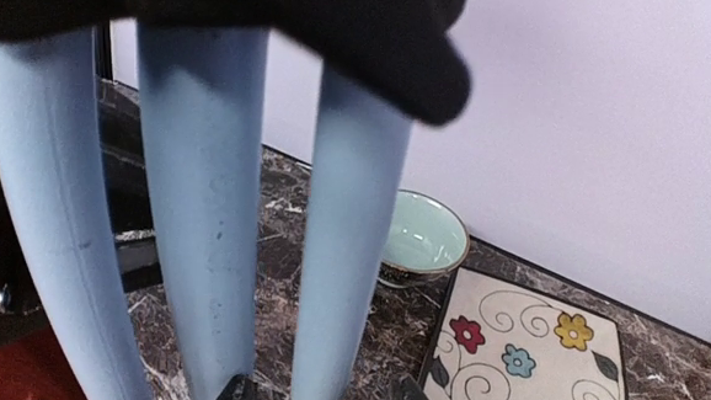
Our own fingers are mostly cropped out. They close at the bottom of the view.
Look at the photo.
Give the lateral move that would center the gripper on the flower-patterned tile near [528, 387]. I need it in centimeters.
19 cm right
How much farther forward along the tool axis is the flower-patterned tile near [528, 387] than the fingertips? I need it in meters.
0.14 m
